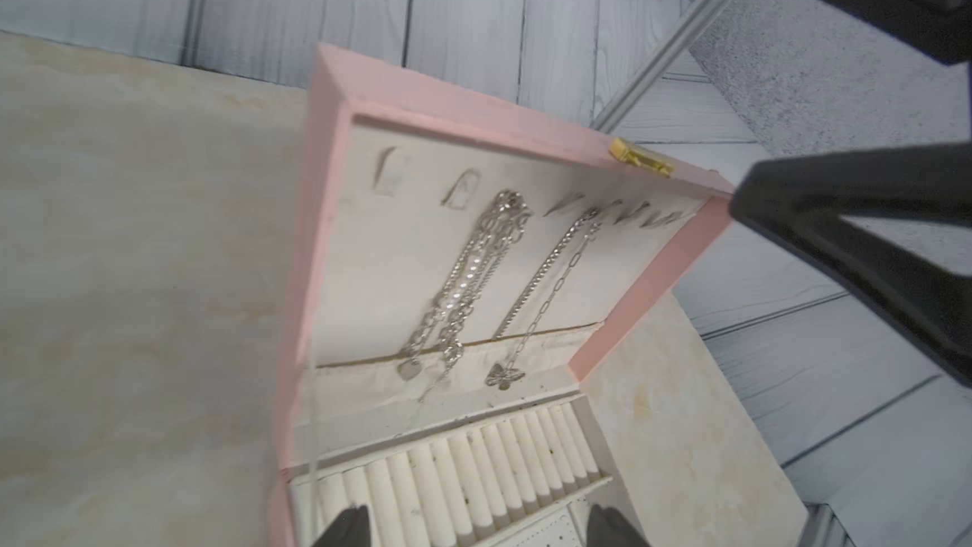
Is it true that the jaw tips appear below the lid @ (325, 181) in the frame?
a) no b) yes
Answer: b
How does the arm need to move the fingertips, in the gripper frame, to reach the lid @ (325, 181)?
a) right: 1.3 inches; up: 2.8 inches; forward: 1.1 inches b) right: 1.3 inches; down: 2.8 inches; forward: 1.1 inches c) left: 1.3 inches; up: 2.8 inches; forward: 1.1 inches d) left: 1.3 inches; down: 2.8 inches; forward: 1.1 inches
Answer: c
